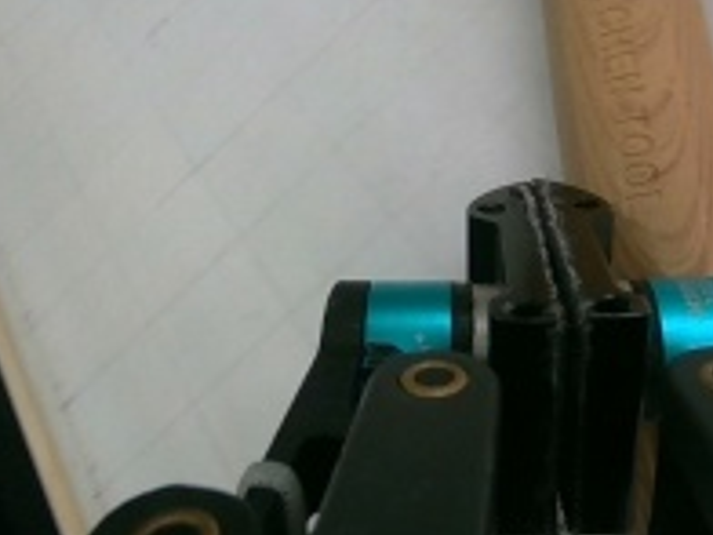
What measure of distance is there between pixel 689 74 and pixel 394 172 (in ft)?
0.17

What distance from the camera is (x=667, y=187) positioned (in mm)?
97

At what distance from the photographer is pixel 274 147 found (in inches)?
5.99

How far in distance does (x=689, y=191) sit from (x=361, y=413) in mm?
59

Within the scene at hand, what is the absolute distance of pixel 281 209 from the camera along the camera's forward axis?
0.15m

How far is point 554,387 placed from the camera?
7.5 cm

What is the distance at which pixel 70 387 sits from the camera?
0.517ft

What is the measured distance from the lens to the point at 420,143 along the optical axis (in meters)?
0.14

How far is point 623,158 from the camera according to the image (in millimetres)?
100

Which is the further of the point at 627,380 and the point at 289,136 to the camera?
the point at 289,136

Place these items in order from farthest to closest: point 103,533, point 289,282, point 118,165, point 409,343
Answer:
point 118,165 → point 289,282 → point 409,343 → point 103,533

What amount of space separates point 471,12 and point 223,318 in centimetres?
7.1

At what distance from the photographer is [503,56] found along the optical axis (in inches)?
5.26

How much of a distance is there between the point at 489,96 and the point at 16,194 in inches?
4.37

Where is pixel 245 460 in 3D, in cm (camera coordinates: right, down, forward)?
(-1.8, 3.1, 13.4)

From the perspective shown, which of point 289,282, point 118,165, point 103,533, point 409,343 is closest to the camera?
point 103,533

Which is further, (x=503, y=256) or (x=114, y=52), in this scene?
(x=114, y=52)

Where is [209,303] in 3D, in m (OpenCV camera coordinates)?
(-0.026, 0.006, 0.148)

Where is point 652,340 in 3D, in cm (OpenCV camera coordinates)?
(2.9, 0.7, 7.6)

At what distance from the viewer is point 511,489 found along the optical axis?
79mm

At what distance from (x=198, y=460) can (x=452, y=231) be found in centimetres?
5.8

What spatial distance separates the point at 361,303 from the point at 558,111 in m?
0.05

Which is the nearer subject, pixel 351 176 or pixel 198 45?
pixel 351 176
